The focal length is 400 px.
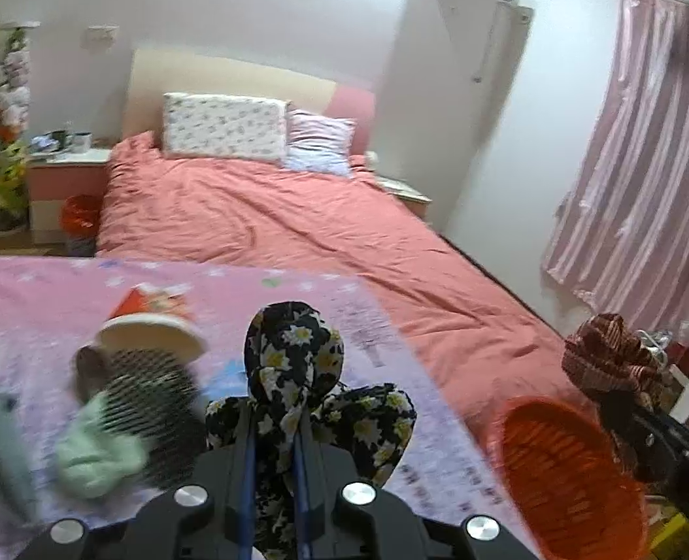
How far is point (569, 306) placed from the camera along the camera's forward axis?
244.4cm

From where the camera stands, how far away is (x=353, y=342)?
44.3cm

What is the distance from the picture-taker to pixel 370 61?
236.1cm

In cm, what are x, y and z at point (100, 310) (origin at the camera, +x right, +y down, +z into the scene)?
(-24.3, 2.6, 34.9)

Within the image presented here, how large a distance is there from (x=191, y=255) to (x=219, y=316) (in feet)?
2.259

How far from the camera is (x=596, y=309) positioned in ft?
7.199

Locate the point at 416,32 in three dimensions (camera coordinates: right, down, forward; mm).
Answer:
(566, -1710, 2375)

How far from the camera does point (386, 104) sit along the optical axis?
8.450ft

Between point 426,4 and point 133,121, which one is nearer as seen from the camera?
point 133,121

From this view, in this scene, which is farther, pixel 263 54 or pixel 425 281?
pixel 263 54

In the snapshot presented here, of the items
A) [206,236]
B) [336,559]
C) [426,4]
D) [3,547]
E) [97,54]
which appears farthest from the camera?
[426,4]

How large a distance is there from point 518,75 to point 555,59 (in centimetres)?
38.2

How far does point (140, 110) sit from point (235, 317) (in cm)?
193.0

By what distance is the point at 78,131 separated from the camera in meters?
1.744

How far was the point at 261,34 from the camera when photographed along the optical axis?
1979mm

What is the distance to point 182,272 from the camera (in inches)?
18.04

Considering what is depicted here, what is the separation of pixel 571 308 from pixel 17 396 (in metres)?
2.863

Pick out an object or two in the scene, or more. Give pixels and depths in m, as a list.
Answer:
- grey rag (6,451): 0.156 m
- black scrunchie (301,383): 0.107 m
